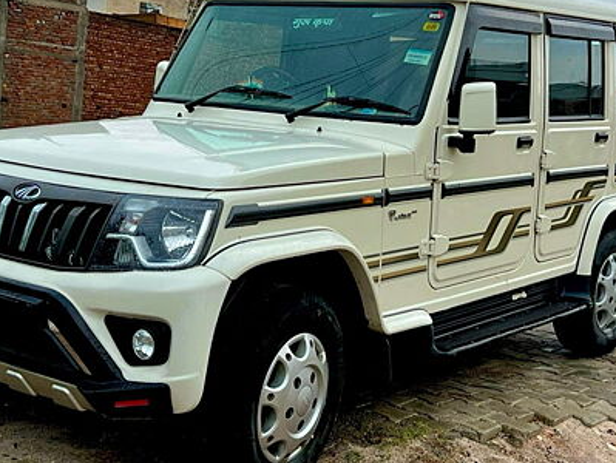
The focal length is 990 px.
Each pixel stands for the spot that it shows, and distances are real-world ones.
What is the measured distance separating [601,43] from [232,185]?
3870 millimetres

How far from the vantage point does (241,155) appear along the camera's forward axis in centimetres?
427

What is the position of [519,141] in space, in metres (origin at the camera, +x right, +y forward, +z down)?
(1.24, 5.79, -0.53)

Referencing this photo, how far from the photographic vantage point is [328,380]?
4.52 meters

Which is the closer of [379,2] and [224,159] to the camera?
[224,159]

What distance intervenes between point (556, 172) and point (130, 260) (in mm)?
3341

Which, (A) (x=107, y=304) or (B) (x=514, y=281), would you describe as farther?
(B) (x=514, y=281)

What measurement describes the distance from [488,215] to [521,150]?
1.63 feet

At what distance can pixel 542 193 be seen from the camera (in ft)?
20.1

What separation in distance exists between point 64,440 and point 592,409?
3.19 m

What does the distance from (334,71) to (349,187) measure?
1058mm

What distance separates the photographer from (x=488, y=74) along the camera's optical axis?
5.53m

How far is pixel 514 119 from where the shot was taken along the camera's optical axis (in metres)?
5.80

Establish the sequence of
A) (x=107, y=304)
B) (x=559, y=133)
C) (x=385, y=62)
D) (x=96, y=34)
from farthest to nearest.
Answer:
(x=96, y=34) → (x=559, y=133) → (x=385, y=62) → (x=107, y=304)

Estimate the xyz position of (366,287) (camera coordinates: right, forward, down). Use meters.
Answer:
(0.28, 4.67, 0.26)

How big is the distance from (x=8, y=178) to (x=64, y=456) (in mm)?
1383

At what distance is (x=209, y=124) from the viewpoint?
535cm

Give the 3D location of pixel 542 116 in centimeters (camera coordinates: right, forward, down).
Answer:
(145, 607, -71)

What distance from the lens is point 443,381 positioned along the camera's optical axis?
6436 millimetres

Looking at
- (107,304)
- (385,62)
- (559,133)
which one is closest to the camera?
(107,304)

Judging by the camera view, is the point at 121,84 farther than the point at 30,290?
Yes

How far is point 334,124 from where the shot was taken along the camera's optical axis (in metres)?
5.13

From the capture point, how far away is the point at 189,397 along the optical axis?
380cm
